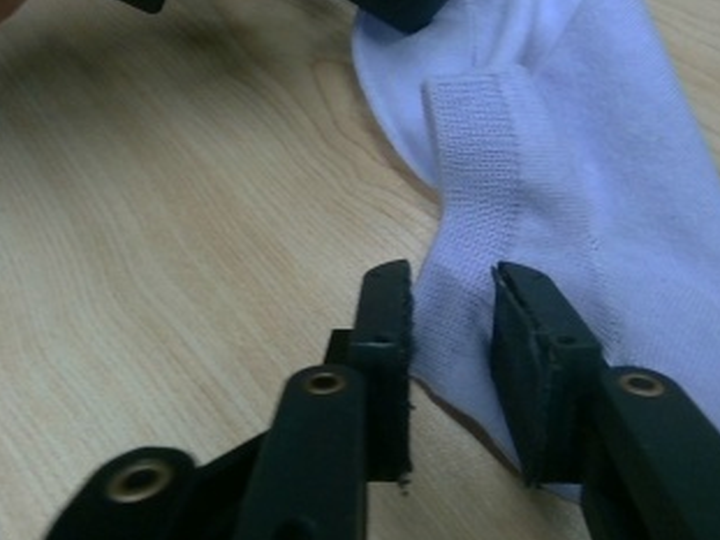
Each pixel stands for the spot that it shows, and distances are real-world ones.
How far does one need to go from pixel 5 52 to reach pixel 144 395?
0.131 metres

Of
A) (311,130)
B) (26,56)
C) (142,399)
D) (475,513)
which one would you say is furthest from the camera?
(26,56)

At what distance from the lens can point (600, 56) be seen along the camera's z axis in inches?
4.47

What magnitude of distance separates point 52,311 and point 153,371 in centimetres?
3.4

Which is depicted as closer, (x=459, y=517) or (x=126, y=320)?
(x=459, y=517)

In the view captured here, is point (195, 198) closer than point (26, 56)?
Yes

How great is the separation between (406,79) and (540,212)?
60 mm

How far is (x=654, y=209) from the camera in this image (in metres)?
0.104

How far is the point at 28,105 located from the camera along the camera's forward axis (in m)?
0.163

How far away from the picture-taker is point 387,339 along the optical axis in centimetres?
7.3

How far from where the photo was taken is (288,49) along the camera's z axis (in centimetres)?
15.4

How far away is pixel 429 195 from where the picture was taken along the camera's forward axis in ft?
0.416

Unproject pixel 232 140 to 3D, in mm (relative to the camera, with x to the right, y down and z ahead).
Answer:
(-35, -36, 145)

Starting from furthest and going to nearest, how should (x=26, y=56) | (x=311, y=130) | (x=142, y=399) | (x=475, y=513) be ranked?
1. (x=26, y=56)
2. (x=311, y=130)
3. (x=142, y=399)
4. (x=475, y=513)

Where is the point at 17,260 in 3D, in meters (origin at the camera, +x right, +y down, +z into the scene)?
(-0.089, -0.002, 0.141)

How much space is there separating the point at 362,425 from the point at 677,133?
0.096 metres

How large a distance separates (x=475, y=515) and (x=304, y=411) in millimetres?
54

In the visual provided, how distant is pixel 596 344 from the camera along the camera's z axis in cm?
6.7

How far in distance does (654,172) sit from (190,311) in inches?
4.40

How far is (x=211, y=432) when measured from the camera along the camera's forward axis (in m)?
0.113

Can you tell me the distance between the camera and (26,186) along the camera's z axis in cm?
15.1

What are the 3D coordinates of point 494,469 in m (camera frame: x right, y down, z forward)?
(0.027, 0.040, 0.099)

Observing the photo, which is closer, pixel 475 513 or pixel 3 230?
pixel 475 513
